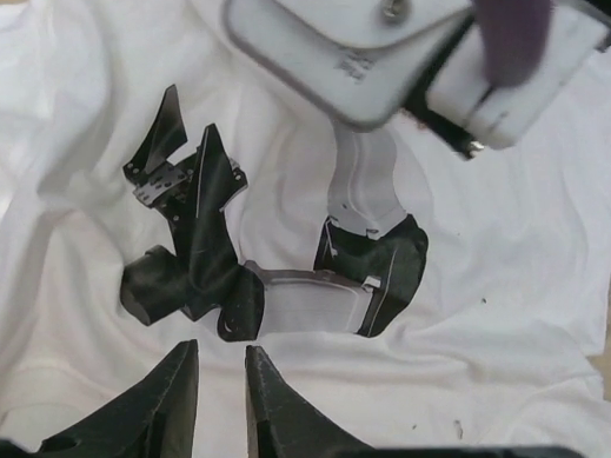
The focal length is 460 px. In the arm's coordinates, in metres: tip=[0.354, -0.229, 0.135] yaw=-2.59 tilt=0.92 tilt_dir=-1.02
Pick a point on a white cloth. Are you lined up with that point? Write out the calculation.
White cloth: pixel (7, 114)
Where the gripper would land if lowered vertically: (227, 337)
Gap right in the image ≈ -0.123 m
Gap up in the image ≈ 0.122 m
Image right, in the arm's axes = (cos(yaw), sin(yaw)) = (cos(-2.59), sin(-2.59)) = (-0.852, -0.524)
Image up, in the arm's axes = (-sin(yaw), cos(yaw)) = (0.524, -0.852)
Move = gap right × image right + gap up × image up = -0.123 × (-0.852, -0.524) + 0.122 × (0.524, -0.852) = (0.169, -0.039) m
New position = tip + move = (0.354, -0.229) + (0.169, -0.039) = (0.523, -0.268) m
Distance to move = √(0.169² + (-0.039)²) = 0.173 m
Lined up (within 0.02 m)? 0.173 ≥ 0.02, so no
